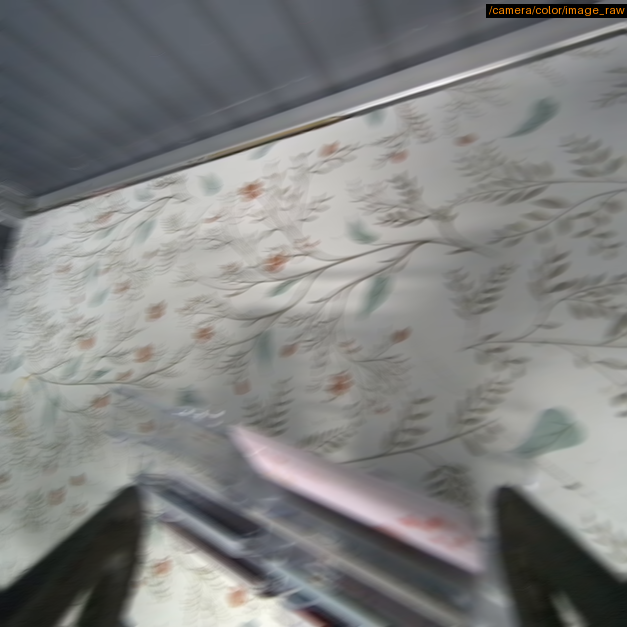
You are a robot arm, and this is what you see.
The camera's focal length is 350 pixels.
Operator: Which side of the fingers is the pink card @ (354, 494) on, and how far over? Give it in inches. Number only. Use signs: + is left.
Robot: -0.4
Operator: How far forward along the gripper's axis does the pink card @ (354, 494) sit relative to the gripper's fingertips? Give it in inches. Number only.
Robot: 0.5
